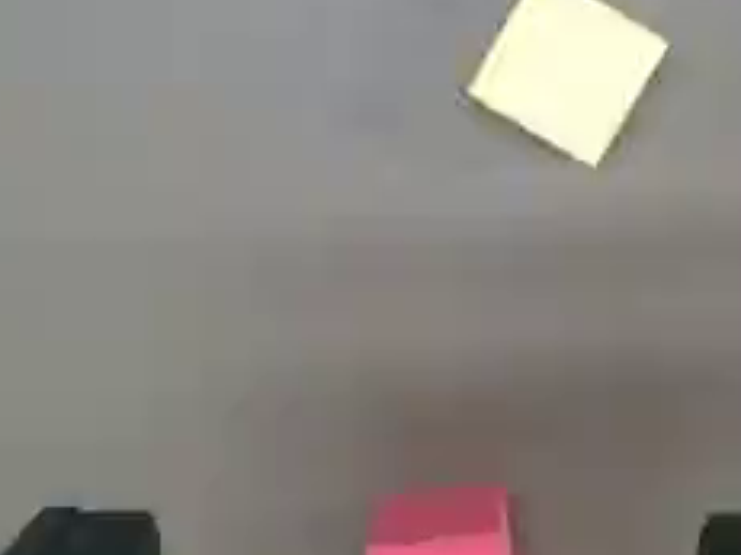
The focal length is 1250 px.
Query: Is the yellow cube's width under 1 inch?
Result: no
